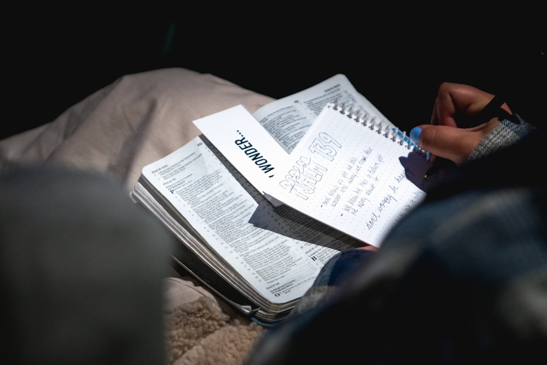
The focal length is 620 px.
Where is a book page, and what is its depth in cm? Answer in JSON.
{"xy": [232, 224], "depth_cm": 58.3}
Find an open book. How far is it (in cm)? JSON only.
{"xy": [248, 201], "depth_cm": 60.1}
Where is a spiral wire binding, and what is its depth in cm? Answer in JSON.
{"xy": [377, 125], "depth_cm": 68.6}
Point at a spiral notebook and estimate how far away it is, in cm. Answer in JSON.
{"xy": [354, 173], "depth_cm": 62.9}
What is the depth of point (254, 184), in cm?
60.7
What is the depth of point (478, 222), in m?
0.33
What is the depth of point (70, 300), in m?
0.32
